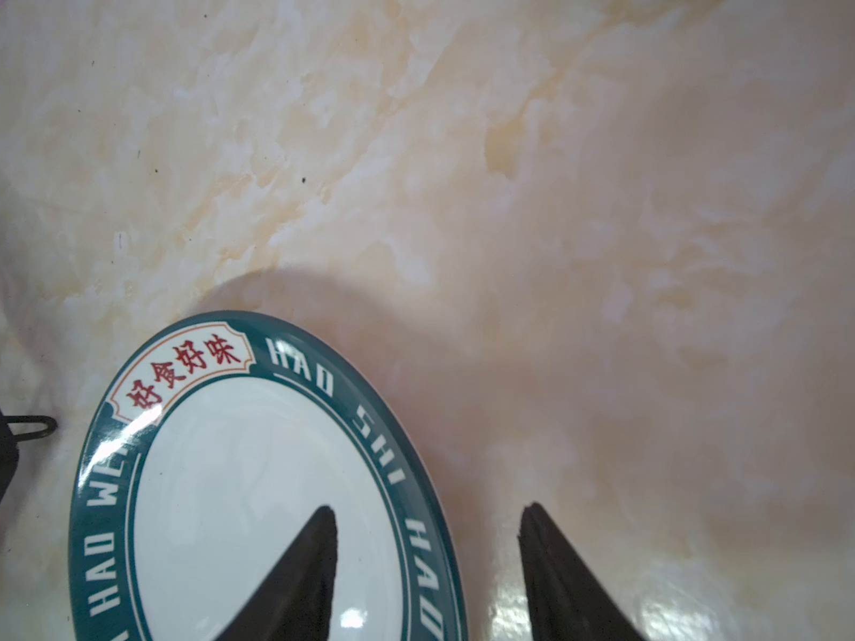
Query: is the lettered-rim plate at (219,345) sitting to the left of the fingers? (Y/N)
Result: Y
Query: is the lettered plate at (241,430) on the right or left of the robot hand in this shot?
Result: left
